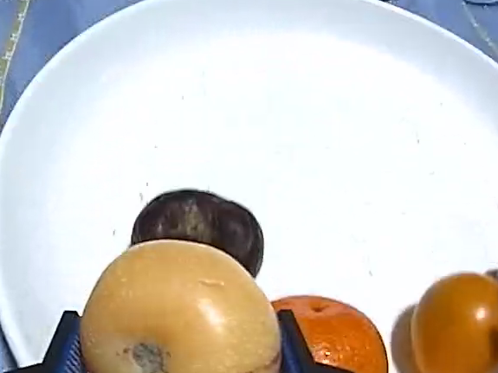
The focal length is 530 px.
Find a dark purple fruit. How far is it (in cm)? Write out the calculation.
Pixel: (195, 216)
Endpoints: (141, 210), (262, 242)
Size in the image = sqrt((262 - 141)^2 + (242 - 210)^2) = 125 px
Real size: about 4.1 cm
Depth = focal length * real size / size in the image = 530 * 4.1 / 125 = 17.4 cm
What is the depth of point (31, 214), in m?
0.172
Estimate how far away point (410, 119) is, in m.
0.242
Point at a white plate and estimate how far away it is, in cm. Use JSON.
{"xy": [388, 158], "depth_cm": 22.7}
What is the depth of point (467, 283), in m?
0.148
